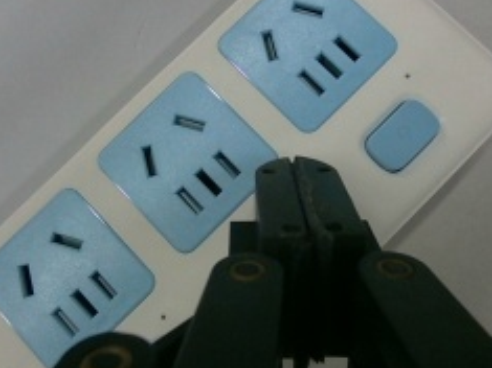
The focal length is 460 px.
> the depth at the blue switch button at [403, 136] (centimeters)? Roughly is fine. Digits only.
11
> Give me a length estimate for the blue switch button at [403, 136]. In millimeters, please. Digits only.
18
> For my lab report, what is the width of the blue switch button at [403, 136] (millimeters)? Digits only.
12
